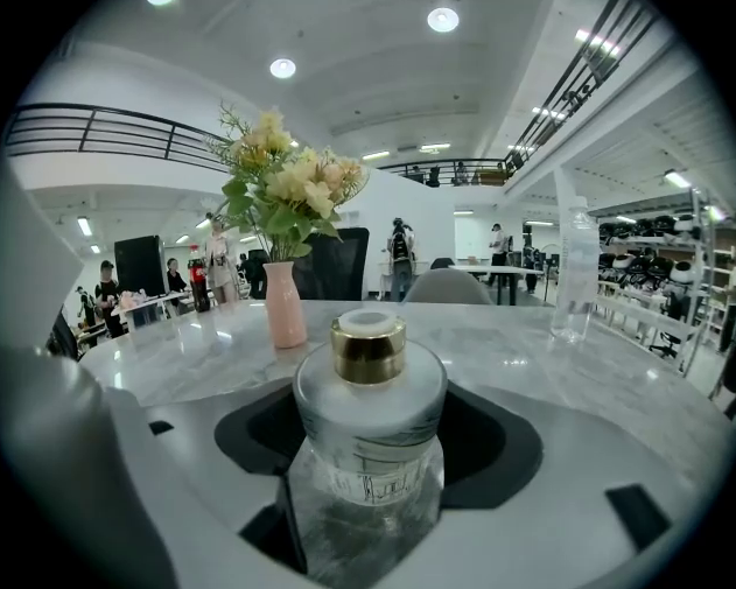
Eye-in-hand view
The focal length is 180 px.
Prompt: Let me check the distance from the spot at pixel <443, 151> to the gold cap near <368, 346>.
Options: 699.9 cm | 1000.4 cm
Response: 699.9 cm

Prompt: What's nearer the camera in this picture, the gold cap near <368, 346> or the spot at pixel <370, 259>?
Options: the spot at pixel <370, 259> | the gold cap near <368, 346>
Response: the gold cap near <368, 346>

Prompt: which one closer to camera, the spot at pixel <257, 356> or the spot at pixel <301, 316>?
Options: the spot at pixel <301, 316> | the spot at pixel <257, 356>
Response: the spot at pixel <257, 356>

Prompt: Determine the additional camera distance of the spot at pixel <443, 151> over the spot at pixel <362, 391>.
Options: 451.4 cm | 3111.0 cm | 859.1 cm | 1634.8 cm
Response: 451.4 cm

